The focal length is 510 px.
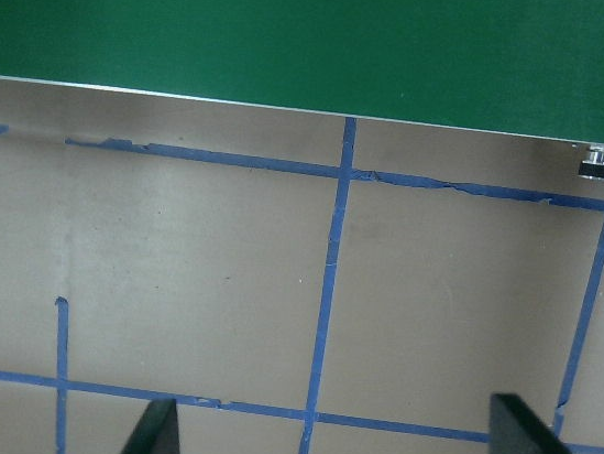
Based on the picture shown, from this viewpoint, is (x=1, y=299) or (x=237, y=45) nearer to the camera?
(x=237, y=45)

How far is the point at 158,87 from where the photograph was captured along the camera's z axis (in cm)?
36.9

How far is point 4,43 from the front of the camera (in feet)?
1.191

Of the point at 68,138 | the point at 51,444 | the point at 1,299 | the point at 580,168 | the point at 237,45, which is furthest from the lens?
the point at 51,444

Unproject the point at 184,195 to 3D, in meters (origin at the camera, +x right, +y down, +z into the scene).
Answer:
(-0.106, -0.028, 0.458)

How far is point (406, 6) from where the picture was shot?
35.8cm

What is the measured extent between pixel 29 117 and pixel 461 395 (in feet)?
1.551

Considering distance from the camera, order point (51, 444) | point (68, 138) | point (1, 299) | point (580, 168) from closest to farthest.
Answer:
1. point (580, 168)
2. point (68, 138)
3. point (1, 299)
4. point (51, 444)

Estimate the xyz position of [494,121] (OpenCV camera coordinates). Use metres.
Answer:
(0.138, -0.075, 0.369)

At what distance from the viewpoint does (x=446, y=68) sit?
0.365m

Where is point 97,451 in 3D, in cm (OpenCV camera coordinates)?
(-20.7, 22.7, 51.6)

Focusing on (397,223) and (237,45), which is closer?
(237,45)

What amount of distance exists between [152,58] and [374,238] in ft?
0.783

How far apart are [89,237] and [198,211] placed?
105 mm

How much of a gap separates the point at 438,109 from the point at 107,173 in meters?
0.288

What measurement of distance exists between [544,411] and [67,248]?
0.478 metres

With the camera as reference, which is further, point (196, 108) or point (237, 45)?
point (196, 108)

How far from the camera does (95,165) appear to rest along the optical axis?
0.453m

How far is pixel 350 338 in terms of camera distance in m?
0.485

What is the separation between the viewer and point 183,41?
0.364 metres

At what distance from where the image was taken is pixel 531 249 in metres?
0.464

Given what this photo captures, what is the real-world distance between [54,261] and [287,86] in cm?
27.8

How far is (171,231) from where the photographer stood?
1.528ft
